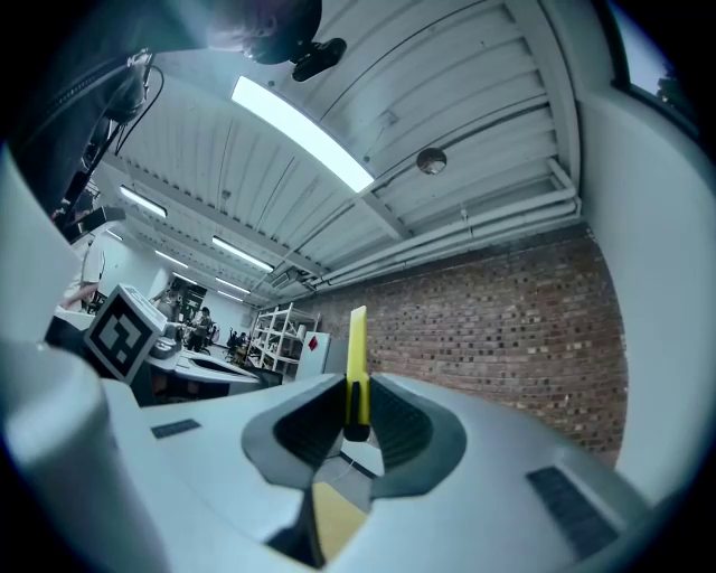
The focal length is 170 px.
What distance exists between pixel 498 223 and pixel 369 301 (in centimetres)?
174.2

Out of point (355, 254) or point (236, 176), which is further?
point (355, 254)

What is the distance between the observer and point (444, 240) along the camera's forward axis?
147.9 centimetres

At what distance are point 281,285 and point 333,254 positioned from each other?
1.752m

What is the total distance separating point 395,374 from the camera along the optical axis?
1630 mm

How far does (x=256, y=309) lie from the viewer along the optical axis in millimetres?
4647

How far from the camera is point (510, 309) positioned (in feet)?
3.635

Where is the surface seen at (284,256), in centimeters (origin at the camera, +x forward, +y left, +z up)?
(258.5, 125.3, 52.8)

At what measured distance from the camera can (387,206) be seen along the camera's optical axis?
169.3cm

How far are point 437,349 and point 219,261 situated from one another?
4.595 meters

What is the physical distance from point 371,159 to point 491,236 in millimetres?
1256

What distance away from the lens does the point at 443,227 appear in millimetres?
1389

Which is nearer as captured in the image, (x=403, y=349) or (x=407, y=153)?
(x=407, y=153)

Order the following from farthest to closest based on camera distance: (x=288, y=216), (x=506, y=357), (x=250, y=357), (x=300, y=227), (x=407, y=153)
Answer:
1. (x=250, y=357)
2. (x=300, y=227)
3. (x=288, y=216)
4. (x=407, y=153)
5. (x=506, y=357)

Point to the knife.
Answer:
(356, 348)

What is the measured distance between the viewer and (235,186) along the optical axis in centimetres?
159.7

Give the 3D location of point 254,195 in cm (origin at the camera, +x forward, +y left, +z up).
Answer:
(172.6, 132.4, 116.2)

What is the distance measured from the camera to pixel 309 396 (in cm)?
7.6
